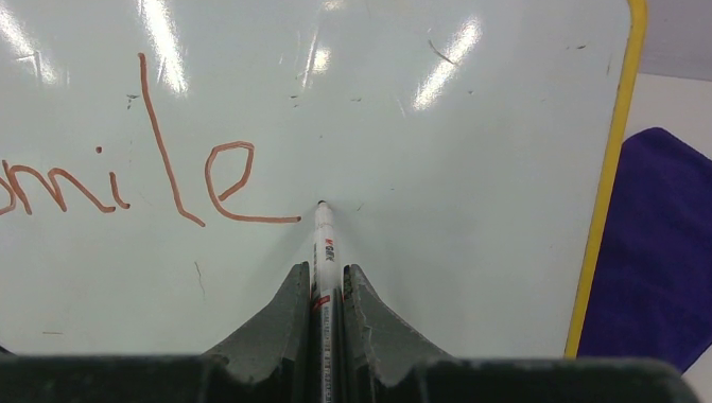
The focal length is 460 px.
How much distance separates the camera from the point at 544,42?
0.637 feet

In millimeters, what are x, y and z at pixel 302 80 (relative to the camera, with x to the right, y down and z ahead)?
(-23, -51, 196)

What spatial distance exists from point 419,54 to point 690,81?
445mm

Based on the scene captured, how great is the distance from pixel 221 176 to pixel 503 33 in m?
0.136

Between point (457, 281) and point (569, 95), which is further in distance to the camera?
point (457, 281)

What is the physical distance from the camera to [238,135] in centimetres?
20.3

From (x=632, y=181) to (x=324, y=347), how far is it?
0.390 m

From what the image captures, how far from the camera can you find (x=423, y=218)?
21.7 centimetres

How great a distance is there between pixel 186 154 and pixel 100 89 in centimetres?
4.5

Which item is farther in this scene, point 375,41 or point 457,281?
point 457,281

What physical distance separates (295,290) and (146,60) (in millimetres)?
135

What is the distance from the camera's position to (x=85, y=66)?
0.632ft

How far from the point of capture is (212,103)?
7.82 inches

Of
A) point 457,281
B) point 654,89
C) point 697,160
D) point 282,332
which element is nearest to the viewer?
point 282,332

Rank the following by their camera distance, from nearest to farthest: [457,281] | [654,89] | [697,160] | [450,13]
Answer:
1. [450,13]
2. [457,281]
3. [697,160]
4. [654,89]

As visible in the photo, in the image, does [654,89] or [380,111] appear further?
[654,89]

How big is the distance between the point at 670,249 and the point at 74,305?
0.420 metres

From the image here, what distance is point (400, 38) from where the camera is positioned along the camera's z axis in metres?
0.192

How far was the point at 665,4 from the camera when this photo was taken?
46.4 centimetres

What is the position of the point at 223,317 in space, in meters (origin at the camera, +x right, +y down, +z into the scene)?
(-0.070, 0.061, 0.236)

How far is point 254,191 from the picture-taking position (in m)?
0.212

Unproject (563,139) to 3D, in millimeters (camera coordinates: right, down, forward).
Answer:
(91, -27, 206)

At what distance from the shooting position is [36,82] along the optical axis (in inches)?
7.67
